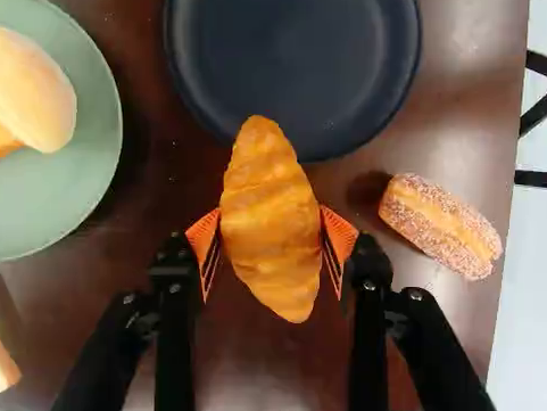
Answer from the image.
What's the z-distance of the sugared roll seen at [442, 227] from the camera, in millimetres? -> 251
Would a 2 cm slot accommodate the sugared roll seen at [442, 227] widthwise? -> no
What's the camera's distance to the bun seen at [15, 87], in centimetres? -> 21.0
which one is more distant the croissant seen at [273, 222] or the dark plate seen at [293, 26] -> dark plate
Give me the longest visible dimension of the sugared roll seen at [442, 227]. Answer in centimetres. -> 12.8
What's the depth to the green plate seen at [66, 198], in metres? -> 0.266
